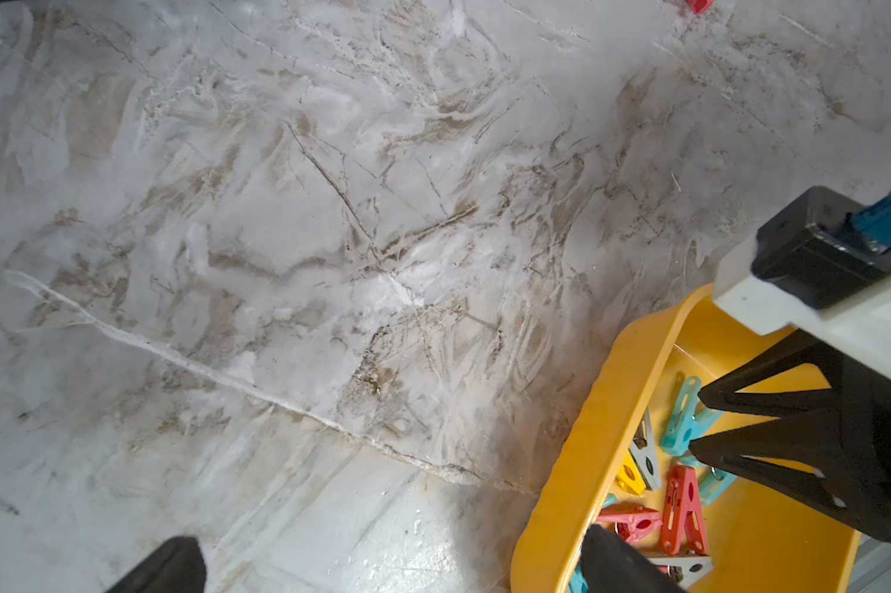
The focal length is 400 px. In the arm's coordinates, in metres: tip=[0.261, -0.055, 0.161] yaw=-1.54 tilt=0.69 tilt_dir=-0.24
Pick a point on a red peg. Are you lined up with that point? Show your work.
Red peg: at (642, 520)
Going straight down, the gripper lands at: (341, 466)
Offset right in the image ≈ 0.197 m
Offset up in the image ≈ -0.036 m
Image right, in the arm's axes = (cos(yaw), sin(yaw)) = (cos(-1.54), sin(-1.54)) = (0.031, -1.000)
Image up, in the arm's axes = (-sin(yaw), cos(yaw)) = (1.000, 0.031)
Move = offset right × image right + offset up × image up = 0.197 × (0.031, -1.000) + (-0.036) × (1.000, 0.031) = (-0.030, -0.198) m
Target = tip + move = (0.261, -0.055) + (-0.030, -0.198) = (0.231, -0.253) m
Distance to move = √((-0.030)² + (-0.198)²) = 0.200 m
Lined up (within 0.02 m)? 0.200 ≥ 0.02, so no
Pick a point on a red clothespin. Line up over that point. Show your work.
Red clothespin: at (685, 525)
Going straight down, the gripper lands at: (341, 466)
Offset right in the image ≈ 0.244 m
Offset up in the image ≈ -0.045 m
Image right, in the arm's axes = (cos(yaw), sin(yaw)) = (cos(-1.54), sin(-1.54)) = (0.031, -1.000)
Image up, in the arm's axes = (-sin(yaw), cos(yaw)) = (1.000, 0.031)
Move = offset right × image right + offset up × image up = 0.244 × (0.031, -1.000) + (-0.045) × (1.000, 0.031) = (-0.037, -0.245) m
Target = tip + move = (0.261, -0.055) + (-0.037, -0.245) = (0.224, -0.300) m
Distance to move = √((-0.037)² + (-0.245)²) = 0.248 m
Lined up already (within 0.02 m)? 0.248 ≥ 0.02, so no
